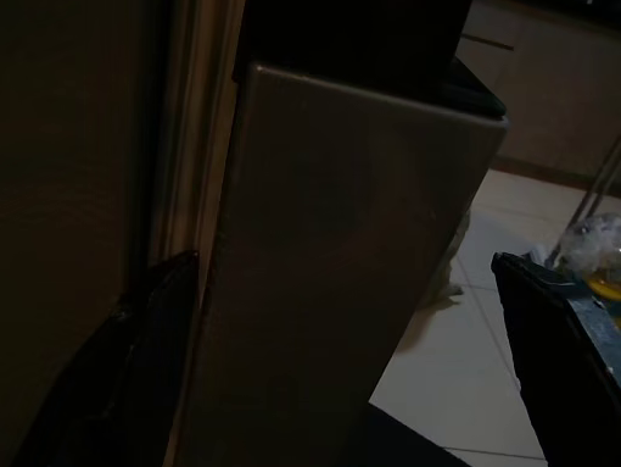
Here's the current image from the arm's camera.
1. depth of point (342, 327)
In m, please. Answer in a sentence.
Seen from the camera, point (342, 327) lies at a depth of 0.126 meters.
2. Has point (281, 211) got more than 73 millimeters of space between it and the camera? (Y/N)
Y
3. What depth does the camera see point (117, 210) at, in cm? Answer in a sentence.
Point (117, 210) lies at roughly 10.2 centimeters from the camera.
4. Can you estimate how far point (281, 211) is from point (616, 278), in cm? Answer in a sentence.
Point (616, 278) and point (281, 211) sit about 121.5 centimeters from each other.
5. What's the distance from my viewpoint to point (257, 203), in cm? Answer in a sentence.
Point (257, 203) lies at roughly 9.9 centimeters from the camera.
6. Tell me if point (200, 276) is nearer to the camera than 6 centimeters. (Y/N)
N
